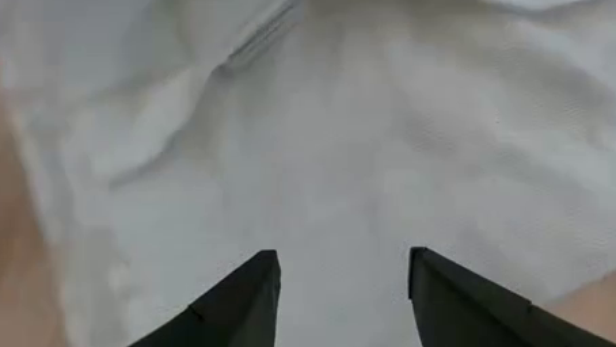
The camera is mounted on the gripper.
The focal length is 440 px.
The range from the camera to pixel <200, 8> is 0.195 m.
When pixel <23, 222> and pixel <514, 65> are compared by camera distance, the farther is pixel <514, 65>.
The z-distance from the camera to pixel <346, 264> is 0.173 m.
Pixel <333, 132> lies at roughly 0.186 m from the camera.
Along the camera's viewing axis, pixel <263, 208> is 0.176 m out.
